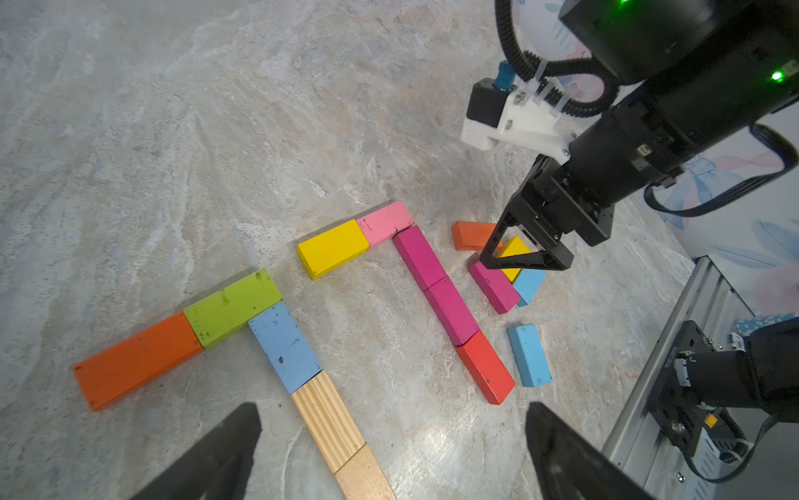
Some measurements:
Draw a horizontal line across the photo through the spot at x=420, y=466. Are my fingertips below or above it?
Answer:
The fingertips appear above the spot at x=420, y=466 in the photo.
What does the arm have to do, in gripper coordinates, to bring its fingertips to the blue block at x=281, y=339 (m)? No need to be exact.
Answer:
The hand-frame displacement from the fingertips to the blue block at x=281, y=339 is 0.08 meters left, 0.06 meters down and 0.10 meters forward.
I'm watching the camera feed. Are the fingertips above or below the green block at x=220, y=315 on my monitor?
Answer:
The fingertips appear below the green block at x=220, y=315 in the picture.
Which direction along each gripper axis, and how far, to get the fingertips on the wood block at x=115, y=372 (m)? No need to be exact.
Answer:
Using the gripper's own axes, the move from the fingertips to the wood block at x=115, y=372 is 0.17 meters left, 0.05 meters down and 0.06 meters forward.
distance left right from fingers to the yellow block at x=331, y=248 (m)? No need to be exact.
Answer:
Something like 0.05 meters left.
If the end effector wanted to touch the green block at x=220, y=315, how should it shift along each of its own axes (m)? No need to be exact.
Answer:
Go 0.12 meters left, 0.04 meters down and 0.10 meters forward.
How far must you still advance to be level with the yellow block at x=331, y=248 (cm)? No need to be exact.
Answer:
Something like 16 centimeters.
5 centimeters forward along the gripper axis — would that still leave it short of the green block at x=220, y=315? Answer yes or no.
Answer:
yes
